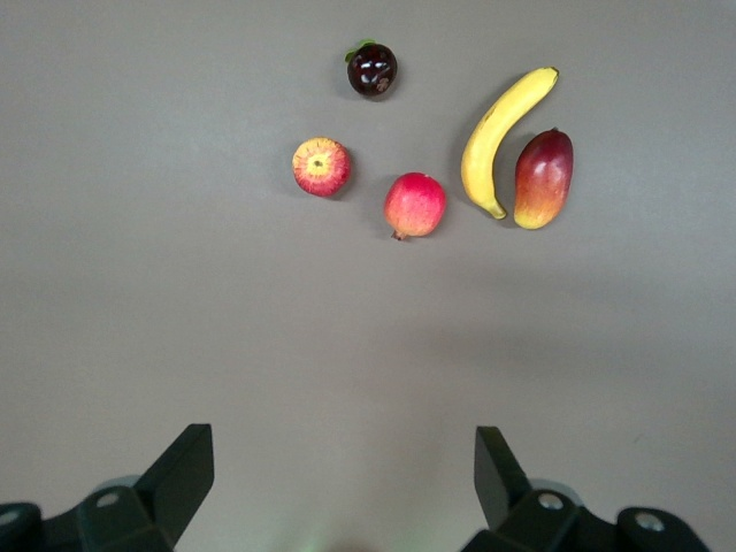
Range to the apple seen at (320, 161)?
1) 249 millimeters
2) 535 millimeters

2) 535 millimeters

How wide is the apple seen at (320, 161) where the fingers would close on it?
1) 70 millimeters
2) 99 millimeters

1) 70 millimeters

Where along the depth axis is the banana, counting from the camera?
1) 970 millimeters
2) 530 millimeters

2) 530 millimeters

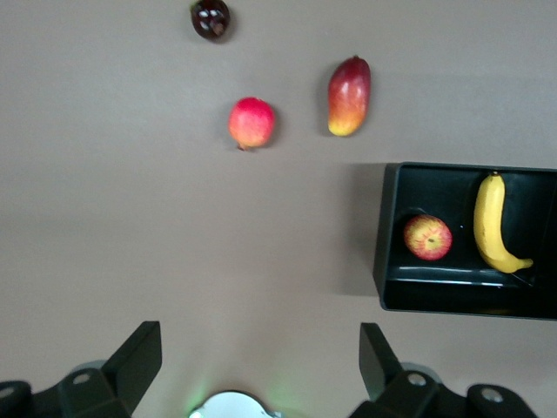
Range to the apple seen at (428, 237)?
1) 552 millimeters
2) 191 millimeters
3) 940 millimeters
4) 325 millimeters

1) 552 millimeters

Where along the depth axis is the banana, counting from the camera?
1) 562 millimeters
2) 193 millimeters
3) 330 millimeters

1) 562 millimeters

